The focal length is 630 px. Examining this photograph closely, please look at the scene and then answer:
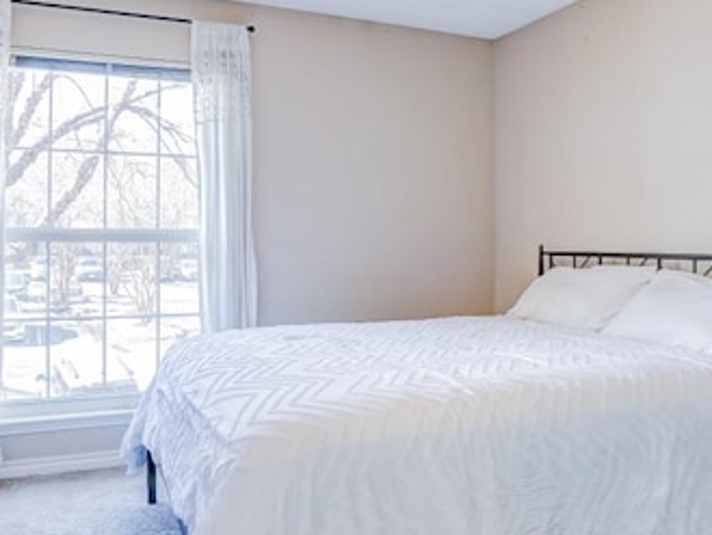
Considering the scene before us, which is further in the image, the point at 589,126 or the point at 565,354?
the point at 589,126

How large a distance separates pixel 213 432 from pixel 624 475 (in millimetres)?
1138

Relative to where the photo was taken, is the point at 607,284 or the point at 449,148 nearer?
the point at 607,284

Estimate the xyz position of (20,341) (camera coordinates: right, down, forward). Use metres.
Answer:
(-1.80, 0.39, 3.30)

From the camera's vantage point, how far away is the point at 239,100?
350 centimetres

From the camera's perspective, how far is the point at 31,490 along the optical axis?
3.06m

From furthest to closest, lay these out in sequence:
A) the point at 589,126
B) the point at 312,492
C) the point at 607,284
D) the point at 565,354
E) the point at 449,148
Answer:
the point at 449,148 > the point at 589,126 > the point at 607,284 > the point at 565,354 > the point at 312,492

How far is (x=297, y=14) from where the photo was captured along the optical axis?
3.73 m

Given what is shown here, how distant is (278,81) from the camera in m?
3.69

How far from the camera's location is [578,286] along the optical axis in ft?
10.1

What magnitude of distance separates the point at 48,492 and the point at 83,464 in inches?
12.6

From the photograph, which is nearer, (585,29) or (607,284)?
(607,284)

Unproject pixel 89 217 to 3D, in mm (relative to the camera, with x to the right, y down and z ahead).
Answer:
(-1469, -277, 3395)

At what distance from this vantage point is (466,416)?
5.29ft

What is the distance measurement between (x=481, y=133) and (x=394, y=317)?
1.41 meters

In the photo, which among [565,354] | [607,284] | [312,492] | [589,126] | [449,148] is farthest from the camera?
[449,148]

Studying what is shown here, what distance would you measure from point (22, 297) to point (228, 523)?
2492 millimetres

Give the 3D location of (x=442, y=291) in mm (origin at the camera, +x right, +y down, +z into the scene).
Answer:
(576, 154, 4218)

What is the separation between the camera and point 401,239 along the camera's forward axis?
4.08 m

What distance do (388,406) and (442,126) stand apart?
117 inches

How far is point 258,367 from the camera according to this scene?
199 centimetres

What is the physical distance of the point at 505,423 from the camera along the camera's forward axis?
5.40 feet

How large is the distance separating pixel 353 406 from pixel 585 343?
127 centimetres
